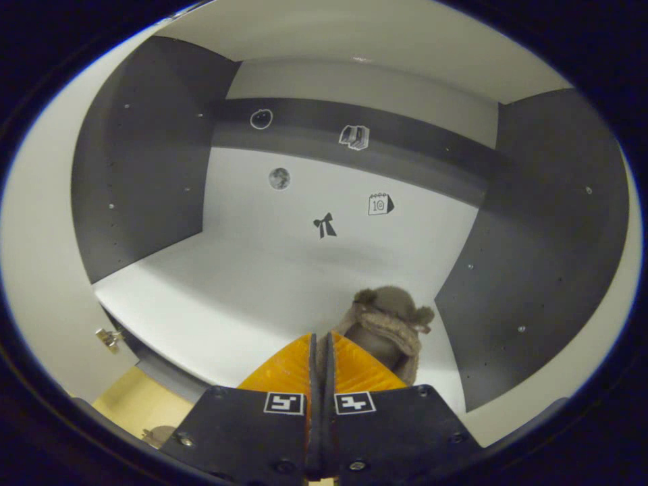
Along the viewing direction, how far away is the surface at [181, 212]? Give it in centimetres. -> around 32.7 cm
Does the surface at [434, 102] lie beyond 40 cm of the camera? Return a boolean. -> false
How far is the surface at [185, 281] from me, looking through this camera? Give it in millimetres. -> around 254 mm
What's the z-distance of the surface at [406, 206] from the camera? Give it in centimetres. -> around 31.3 cm
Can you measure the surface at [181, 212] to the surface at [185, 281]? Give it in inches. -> around 6.2 in
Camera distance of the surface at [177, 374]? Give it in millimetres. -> around 246 mm
